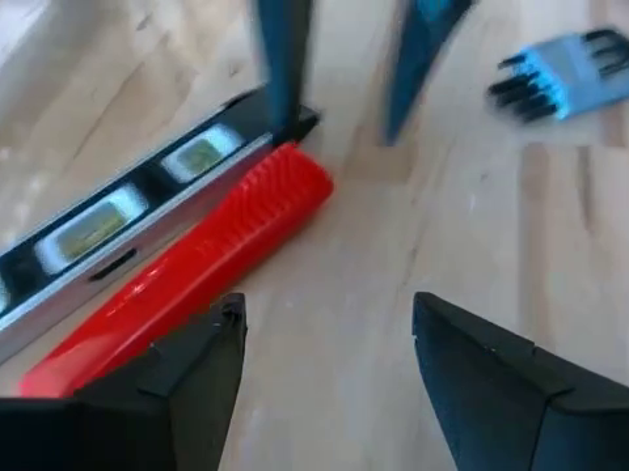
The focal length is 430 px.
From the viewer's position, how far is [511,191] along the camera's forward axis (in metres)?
0.18

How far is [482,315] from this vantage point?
0.15 meters

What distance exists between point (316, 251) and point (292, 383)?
0.05 metres

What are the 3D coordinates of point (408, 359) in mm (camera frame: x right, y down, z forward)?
(31, 42, 144)

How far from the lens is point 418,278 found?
0.16 m

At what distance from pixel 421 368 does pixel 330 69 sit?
0.19 m

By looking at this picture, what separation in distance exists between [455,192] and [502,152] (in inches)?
1.27

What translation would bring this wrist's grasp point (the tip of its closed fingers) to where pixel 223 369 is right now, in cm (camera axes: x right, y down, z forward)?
(-2.3, 0.6, -2.8)

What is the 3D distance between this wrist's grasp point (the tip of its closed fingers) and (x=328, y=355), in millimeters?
44

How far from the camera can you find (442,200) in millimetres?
180

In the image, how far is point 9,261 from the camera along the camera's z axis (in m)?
0.17

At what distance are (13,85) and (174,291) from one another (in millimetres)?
224

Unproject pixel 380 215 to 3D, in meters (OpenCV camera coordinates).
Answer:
(0.027, -0.008, 0.179)

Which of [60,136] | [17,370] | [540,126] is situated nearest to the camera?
[17,370]

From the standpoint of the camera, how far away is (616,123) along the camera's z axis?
19.4 centimetres

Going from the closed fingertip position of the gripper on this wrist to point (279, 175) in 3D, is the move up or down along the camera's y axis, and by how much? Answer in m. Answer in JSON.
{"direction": "up", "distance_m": 0.044}

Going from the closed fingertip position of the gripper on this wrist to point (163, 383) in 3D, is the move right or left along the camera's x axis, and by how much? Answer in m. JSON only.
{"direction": "left", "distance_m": 0.027}

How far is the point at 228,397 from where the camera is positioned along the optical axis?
86 millimetres

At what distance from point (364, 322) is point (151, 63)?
0.22 m

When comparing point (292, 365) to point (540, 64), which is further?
point (540, 64)

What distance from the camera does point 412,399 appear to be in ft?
0.45

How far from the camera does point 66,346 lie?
0.477ft

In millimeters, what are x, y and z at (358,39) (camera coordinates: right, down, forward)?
(26, -116, 253)

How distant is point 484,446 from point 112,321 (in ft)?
0.41

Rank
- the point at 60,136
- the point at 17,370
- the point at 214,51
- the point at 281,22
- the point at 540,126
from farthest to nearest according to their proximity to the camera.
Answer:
the point at 214,51 > the point at 60,136 > the point at 540,126 > the point at 17,370 > the point at 281,22

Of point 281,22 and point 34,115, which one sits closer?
point 281,22
